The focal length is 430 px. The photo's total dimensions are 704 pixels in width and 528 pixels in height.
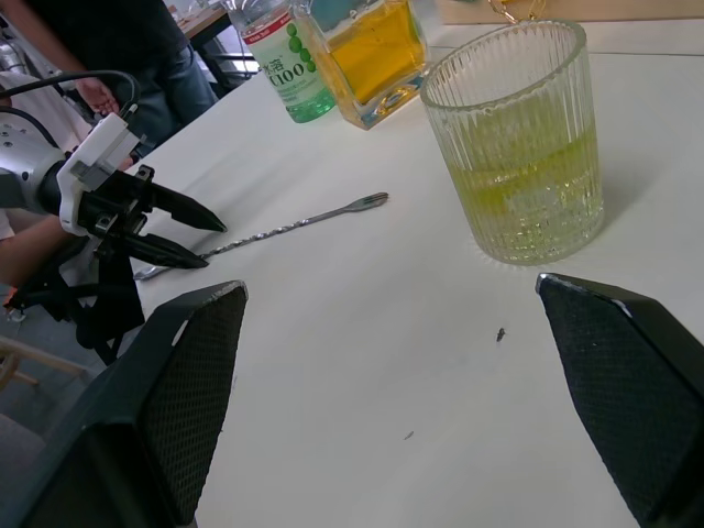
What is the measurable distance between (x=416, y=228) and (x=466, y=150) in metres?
0.09

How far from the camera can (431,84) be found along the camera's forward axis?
202 mm

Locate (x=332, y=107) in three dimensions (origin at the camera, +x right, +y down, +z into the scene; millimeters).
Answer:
(-19, -172, 478)

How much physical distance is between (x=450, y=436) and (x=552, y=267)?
96mm

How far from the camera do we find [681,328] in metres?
0.07

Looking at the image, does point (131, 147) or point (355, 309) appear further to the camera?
point (131, 147)

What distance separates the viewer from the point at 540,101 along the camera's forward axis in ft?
0.55

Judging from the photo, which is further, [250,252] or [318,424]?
[250,252]

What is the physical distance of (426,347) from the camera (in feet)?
0.69

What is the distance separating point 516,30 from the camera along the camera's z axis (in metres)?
0.20

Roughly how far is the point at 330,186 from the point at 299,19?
0.15 meters

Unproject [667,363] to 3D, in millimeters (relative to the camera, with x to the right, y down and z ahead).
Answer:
(47, 15, 63)

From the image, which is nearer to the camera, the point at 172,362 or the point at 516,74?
the point at 172,362

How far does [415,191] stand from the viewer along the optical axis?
30.2cm

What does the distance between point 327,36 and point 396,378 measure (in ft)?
0.95

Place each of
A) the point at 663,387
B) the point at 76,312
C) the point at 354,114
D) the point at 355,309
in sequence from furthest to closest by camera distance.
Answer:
1. the point at 76,312
2. the point at 354,114
3. the point at 355,309
4. the point at 663,387

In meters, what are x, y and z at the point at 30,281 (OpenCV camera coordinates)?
(-0.704, 0.042, 0.940)

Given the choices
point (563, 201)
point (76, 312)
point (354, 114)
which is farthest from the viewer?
point (76, 312)

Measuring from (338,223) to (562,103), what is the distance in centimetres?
17.9

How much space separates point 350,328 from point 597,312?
170 mm

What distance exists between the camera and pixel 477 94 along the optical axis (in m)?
0.22

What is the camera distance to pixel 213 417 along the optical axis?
3.22 inches

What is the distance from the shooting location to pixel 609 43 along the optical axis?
0.32 m
